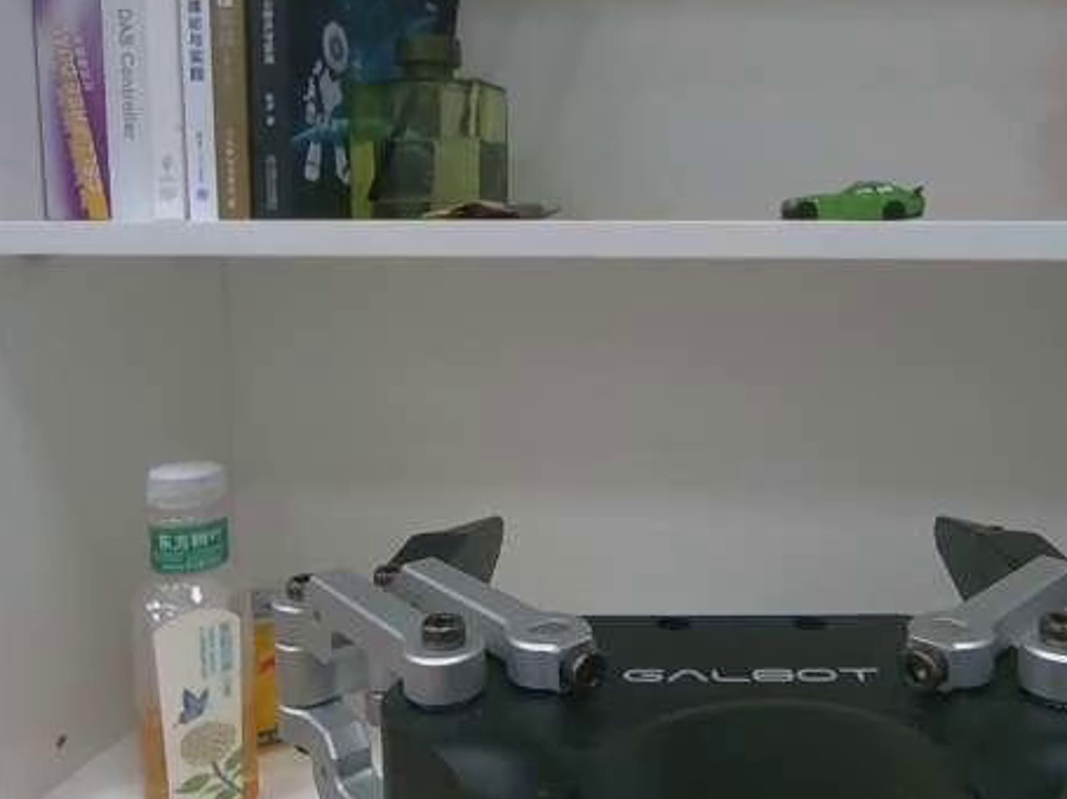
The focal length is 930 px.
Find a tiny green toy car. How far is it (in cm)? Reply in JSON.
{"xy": [870, 198], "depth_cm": 52.5}
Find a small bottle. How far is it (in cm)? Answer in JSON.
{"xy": [196, 722], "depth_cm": 52.0}
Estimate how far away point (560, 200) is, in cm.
69.4
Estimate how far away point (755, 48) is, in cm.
66.8
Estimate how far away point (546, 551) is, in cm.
72.1
